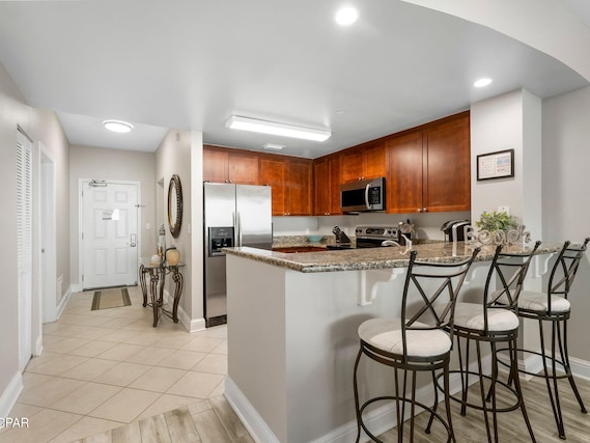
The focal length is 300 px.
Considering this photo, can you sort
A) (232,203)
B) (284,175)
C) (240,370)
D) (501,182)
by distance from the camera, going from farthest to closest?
1. (284,175)
2. (232,203)
3. (501,182)
4. (240,370)

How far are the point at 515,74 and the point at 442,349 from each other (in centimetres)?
208

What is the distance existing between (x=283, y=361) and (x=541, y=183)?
105 inches

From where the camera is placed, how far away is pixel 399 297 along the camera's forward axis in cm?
196

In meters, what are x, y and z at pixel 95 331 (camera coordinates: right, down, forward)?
(-2.38, 1.31, 3.56)

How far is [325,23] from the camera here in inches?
64.3

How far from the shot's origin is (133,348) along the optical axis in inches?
122

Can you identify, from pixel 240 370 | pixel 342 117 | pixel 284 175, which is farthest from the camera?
pixel 284 175

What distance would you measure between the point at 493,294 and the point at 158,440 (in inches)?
91.1

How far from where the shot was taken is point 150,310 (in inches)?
174

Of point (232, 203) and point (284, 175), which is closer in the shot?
point (232, 203)

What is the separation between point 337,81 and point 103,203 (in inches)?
208

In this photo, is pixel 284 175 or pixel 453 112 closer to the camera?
pixel 453 112

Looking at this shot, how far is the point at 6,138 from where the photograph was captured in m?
2.09

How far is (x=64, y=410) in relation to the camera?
81.0 inches

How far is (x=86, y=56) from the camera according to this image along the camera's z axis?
1.91 m

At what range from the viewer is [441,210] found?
3.18 meters

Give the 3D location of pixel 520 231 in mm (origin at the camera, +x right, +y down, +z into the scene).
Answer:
(1710, 79, 2366)

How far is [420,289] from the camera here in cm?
133

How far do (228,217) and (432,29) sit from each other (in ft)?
9.46

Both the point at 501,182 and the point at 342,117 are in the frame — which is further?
the point at 342,117

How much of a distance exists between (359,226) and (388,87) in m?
2.32

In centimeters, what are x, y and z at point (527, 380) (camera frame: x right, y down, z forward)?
(187, 128, 250)
